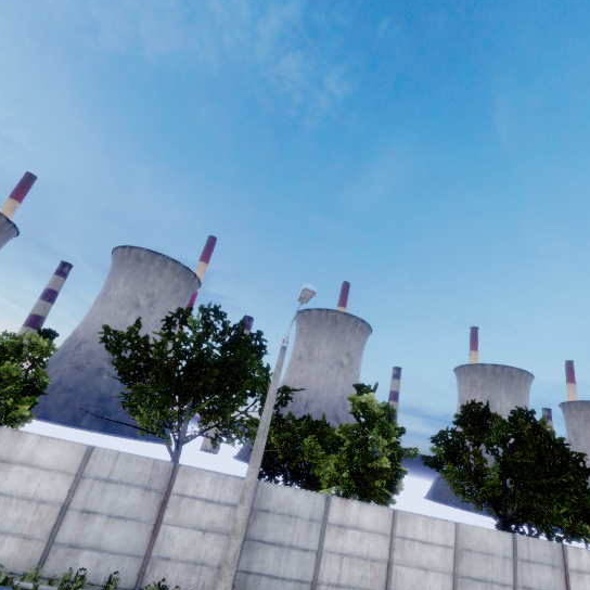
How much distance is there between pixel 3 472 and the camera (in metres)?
11.1

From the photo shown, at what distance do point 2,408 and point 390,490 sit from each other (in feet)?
57.2

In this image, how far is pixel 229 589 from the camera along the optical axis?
33.3 ft

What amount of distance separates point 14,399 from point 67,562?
28.7ft

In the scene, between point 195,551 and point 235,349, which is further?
point 235,349

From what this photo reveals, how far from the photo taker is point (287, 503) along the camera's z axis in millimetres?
12633

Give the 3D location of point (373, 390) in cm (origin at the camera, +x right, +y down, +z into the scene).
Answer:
(408, 506, 1749)

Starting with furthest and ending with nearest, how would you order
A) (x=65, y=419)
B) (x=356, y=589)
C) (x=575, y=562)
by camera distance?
(x=65, y=419) → (x=575, y=562) → (x=356, y=589)

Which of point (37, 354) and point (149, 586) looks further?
point (37, 354)

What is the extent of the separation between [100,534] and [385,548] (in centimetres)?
1011

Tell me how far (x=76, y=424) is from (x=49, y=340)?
64185mm

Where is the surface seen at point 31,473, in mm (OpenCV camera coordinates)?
(-8378, 5790, 11231)

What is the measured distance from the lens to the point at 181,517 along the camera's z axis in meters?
11.7

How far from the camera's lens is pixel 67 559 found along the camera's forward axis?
10.7 m

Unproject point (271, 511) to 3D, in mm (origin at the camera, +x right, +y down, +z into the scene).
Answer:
(-829, 8005, 12418)

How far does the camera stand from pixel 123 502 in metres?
11.5

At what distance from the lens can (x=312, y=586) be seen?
1183 cm

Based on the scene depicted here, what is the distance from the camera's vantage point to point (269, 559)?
467 inches

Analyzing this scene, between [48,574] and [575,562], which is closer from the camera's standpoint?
[48,574]

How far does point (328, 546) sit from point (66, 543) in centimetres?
863

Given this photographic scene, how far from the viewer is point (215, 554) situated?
37.9 feet

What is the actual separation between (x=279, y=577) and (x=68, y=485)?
773 centimetres

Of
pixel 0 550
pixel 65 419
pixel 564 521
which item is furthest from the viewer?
pixel 65 419
